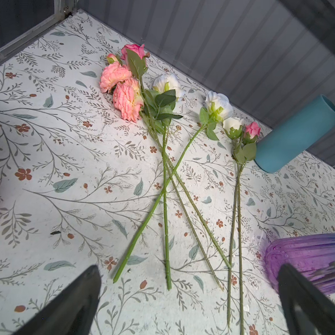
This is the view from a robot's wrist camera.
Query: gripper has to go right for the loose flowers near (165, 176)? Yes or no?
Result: no
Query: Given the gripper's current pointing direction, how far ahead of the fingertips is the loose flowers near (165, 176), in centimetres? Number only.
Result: 24.4
